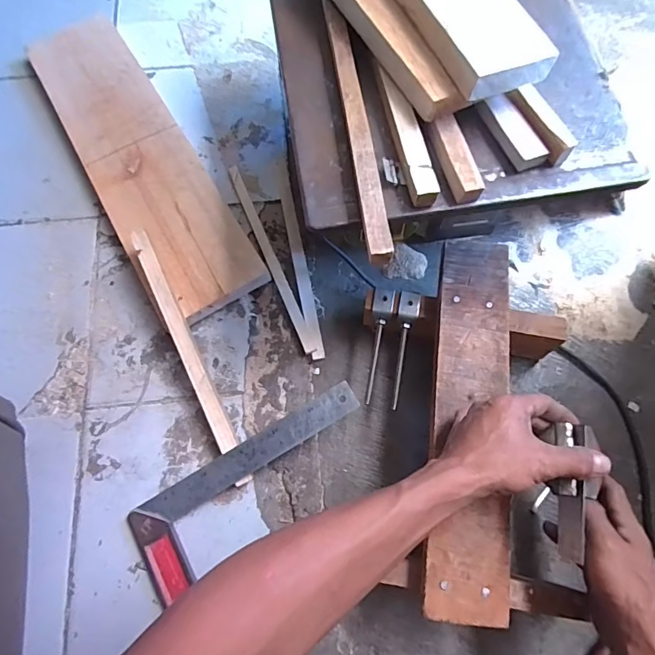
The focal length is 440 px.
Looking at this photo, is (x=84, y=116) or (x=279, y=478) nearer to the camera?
(x=279, y=478)

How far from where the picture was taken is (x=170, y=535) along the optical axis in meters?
0.516

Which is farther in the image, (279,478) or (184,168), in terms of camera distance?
(184,168)

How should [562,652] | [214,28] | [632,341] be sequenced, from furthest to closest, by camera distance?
[214,28], [632,341], [562,652]

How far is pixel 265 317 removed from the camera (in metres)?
0.632

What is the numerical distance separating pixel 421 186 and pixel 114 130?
55.9 centimetres

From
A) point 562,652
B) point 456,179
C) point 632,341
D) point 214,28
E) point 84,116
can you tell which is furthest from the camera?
point 214,28

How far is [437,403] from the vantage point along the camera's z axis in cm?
47.9

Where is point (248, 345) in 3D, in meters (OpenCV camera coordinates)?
(-0.110, 0.025, 0.611)

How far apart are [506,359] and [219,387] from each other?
1.177 feet

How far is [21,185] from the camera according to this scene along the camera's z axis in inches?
27.33

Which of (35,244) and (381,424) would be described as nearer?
(381,424)

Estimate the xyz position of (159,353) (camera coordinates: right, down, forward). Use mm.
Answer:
(-230, 36, 599)

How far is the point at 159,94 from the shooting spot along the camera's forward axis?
0.729m

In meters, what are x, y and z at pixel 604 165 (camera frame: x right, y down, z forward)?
(0.266, -0.155, 0.422)

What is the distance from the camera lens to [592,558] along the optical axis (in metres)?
0.385

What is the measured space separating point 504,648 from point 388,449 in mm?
245

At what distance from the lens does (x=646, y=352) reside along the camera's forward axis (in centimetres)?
60.8

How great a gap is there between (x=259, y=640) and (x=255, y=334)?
40.5 cm

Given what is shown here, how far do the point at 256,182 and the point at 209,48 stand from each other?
30.1 cm

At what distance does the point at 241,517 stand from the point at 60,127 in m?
0.673

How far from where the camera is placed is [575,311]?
0.625 meters

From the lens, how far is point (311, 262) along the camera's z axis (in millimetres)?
652
